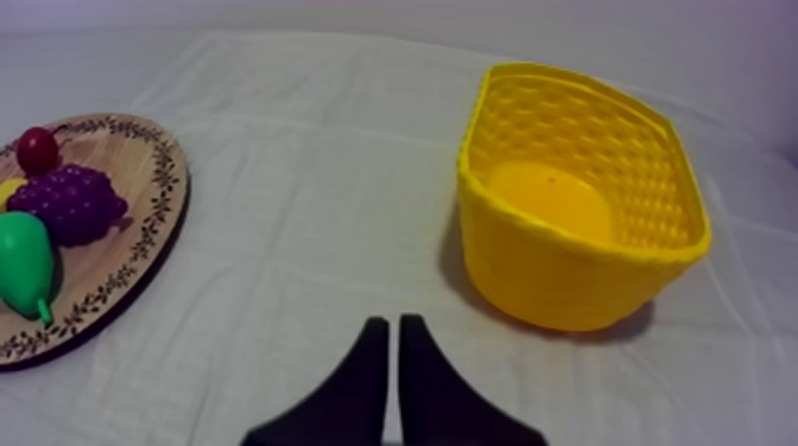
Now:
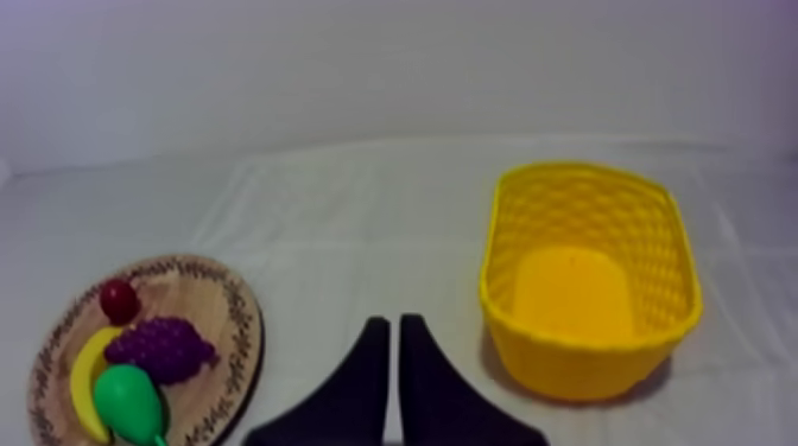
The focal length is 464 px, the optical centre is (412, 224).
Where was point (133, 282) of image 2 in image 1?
[58, 136]
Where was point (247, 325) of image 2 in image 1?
[171, 188]
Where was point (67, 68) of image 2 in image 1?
out of view
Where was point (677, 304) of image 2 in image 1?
[675, 237]
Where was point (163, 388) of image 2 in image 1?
[61, 249]
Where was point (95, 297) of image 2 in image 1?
[14, 149]
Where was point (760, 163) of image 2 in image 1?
[748, 145]
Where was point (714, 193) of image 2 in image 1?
[702, 158]
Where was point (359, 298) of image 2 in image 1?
[305, 177]
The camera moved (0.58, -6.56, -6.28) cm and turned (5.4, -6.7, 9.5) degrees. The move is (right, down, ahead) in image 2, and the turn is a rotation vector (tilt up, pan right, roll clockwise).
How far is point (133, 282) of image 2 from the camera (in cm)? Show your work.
Match in image 1: (58, 136)
Lens distortion: too large to triangulate
Depth ≈ 48.4 cm
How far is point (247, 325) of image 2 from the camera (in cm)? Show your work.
Match in image 1: (171, 188)
Lens distortion: too large to triangulate
Depth ≈ 42.5 cm
